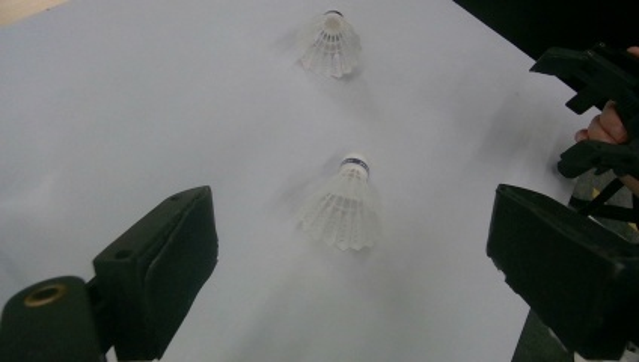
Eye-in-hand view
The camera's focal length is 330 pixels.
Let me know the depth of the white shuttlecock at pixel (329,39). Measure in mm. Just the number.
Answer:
354
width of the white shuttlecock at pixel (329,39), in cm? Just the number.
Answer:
6.2
